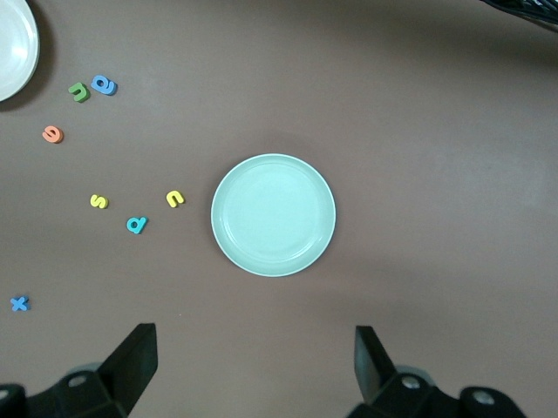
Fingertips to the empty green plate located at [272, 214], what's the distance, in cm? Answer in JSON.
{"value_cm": 39.9}

